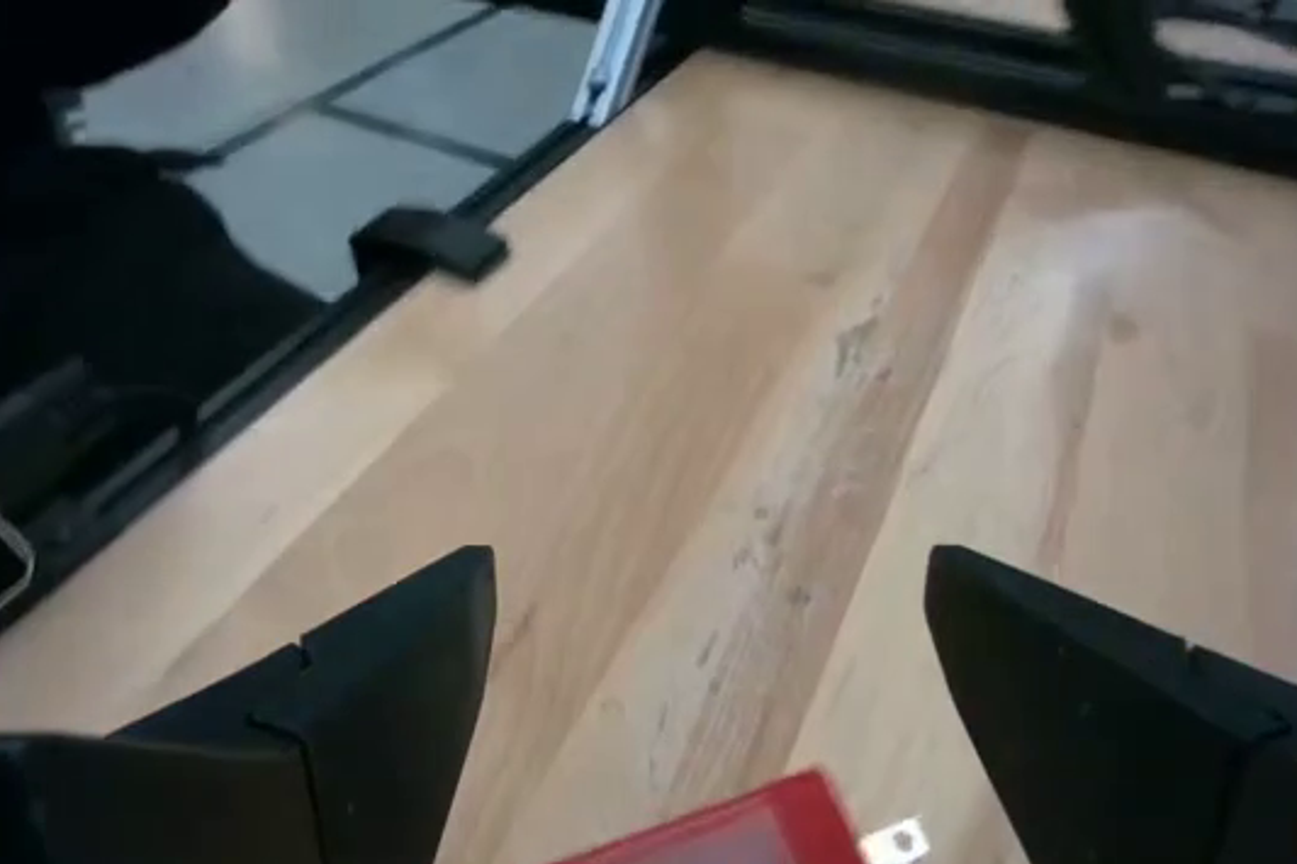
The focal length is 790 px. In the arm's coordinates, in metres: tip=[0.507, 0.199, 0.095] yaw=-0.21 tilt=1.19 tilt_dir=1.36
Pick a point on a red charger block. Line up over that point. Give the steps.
Red charger block: pixel (779, 831)
Spot straight below the gripper: (683, 821)
Offset right in the image ≈ 0.012 m
Offset up in the image ≈ -0.019 m
Image right, in the arm's axes = (cos(yaw), sin(yaw)) = (cos(-0.21), sin(-0.21)) = (0.978, -0.208)
Image up, in the arm's axes = (-sin(yaw), cos(yaw)) = (0.208, 0.978)
Move = offset right × image right + offset up × image up = 0.012 × (0.978, -0.208) + (-0.019) × (0.208, 0.978) = (0.008, -0.021) m
Target = tip + move = (0.507, 0.199) + (0.008, -0.021) = (0.515, 0.178) m
Length of the move = √(0.008² + (-0.021)²) = 0.022 m
Lined up already (within 0.02 m)? 0.022 ≥ 0.02, so no
